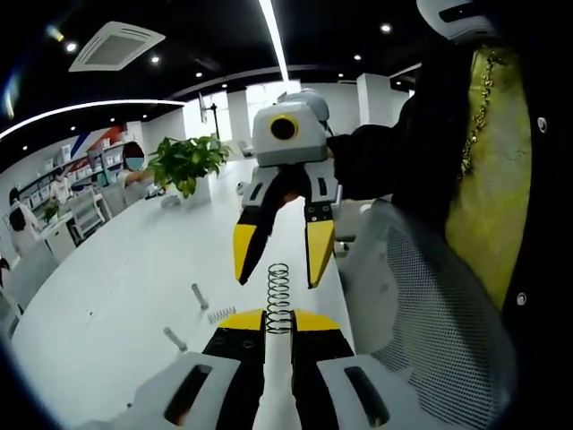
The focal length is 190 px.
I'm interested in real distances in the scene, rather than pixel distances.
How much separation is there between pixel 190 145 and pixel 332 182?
2.314 ft

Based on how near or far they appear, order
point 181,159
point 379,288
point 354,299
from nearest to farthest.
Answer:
1. point 379,288
2. point 354,299
3. point 181,159

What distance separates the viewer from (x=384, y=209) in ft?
0.935

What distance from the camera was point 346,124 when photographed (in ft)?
14.394

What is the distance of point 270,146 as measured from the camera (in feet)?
0.578

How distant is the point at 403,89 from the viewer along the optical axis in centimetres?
303.9

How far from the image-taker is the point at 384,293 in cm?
24.6

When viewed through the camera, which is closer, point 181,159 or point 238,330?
point 238,330

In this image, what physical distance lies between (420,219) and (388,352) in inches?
7.57

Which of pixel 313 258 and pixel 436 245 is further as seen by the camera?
pixel 436 245

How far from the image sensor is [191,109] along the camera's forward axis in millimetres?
4612

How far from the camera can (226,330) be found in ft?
0.256

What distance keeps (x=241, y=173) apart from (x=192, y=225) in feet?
2.513

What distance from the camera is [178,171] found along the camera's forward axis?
2.173 feet

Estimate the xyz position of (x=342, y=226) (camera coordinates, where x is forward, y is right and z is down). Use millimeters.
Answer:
(1038, 347, 14)

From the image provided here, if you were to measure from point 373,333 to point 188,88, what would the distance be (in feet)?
18.604

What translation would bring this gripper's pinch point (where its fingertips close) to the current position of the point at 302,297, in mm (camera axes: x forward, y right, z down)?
(206, 34, 74)

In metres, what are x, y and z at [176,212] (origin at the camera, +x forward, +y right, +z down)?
(0.764, -0.470, -0.049)

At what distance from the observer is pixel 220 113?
4.647m

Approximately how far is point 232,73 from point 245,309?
5.019 m

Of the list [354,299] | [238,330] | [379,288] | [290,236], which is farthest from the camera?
[290,236]

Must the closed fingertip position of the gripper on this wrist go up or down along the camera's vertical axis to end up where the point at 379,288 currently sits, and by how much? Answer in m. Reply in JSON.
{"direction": "down", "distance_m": 0.045}

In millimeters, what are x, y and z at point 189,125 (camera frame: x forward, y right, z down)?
(4833, -2848, -3036)

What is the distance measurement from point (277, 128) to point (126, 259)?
61.5 cm

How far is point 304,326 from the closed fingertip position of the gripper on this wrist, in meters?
0.034

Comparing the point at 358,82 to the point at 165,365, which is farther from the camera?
the point at 358,82

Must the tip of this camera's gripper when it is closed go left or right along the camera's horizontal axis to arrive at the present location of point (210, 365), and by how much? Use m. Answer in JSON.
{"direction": "left", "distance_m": 0.029}
